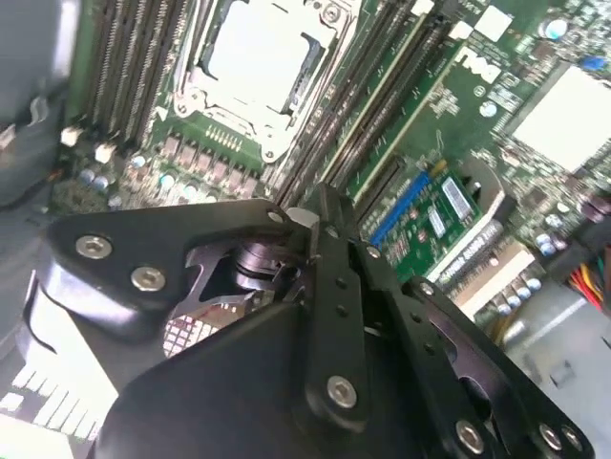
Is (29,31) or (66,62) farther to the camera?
(66,62)

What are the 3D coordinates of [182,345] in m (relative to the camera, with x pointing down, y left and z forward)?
(0.075, 0.076, 0.237)

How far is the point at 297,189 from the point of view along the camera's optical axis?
237mm

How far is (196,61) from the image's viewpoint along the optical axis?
0.649ft

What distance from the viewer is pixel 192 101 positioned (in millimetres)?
209

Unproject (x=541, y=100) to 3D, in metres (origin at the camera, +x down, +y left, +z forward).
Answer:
(-0.064, -0.121, 0.191)

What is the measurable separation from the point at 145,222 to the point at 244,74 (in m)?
0.14

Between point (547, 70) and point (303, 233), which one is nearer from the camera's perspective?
point (303, 233)

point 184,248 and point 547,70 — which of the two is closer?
point 184,248

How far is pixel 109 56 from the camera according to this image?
0.20 m

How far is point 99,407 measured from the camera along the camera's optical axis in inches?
2.75

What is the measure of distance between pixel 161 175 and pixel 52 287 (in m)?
0.18

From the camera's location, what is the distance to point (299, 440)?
2.42 inches

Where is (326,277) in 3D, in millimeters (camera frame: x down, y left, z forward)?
(13, -6, 97)

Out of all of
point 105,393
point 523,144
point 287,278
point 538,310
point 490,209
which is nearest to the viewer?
point 105,393

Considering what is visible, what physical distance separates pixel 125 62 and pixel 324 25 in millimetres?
109

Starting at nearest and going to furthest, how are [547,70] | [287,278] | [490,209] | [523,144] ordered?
[287,278] < [490,209] < [547,70] < [523,144]

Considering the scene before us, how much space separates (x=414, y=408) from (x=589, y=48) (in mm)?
205

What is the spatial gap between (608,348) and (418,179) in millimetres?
141

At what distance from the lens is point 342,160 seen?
0.22 meters

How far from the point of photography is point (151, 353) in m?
0.07

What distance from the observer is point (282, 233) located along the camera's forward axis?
0.12 meters

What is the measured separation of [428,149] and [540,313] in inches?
5.60
